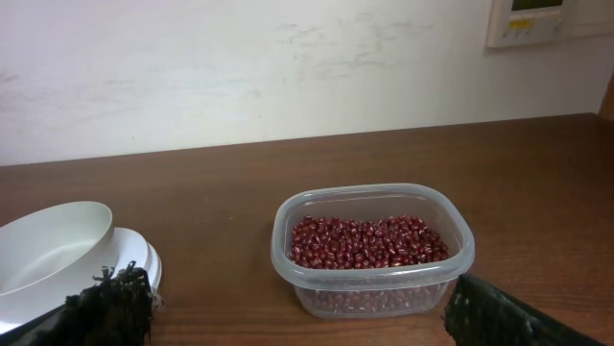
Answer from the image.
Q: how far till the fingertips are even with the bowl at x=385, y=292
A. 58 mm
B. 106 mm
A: B
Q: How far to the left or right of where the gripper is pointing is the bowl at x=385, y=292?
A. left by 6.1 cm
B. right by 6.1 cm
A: B
